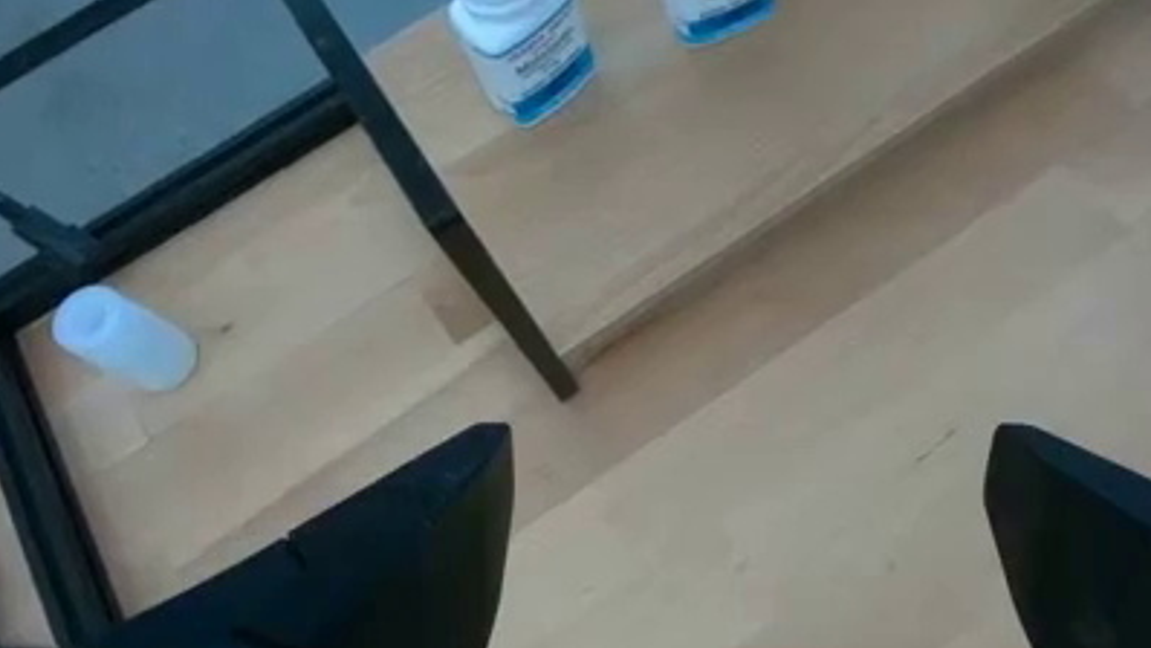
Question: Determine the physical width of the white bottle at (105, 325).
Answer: 3.3 cm

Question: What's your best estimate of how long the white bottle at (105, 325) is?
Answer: 6.4 cm

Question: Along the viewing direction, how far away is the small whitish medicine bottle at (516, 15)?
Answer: 38.1 cm

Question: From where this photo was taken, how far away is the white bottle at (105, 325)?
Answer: 41.5 cm

